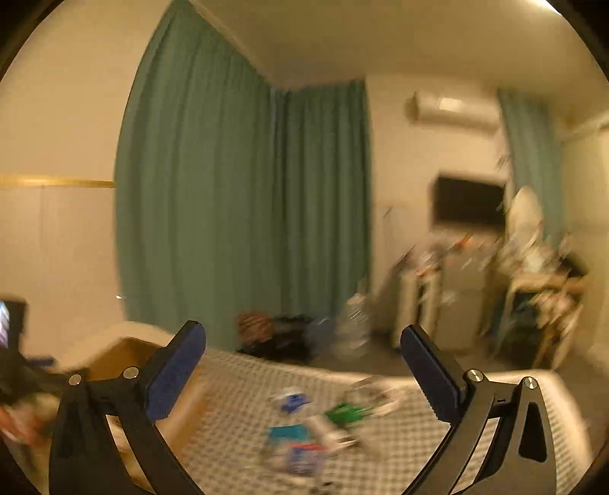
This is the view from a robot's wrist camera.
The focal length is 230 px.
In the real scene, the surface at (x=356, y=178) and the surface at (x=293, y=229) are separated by 0.76 meters, point to point.
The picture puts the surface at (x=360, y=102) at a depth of 1.90 meters.
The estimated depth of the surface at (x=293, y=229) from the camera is 2.21 meters.
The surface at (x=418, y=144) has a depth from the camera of 1.76 meters.
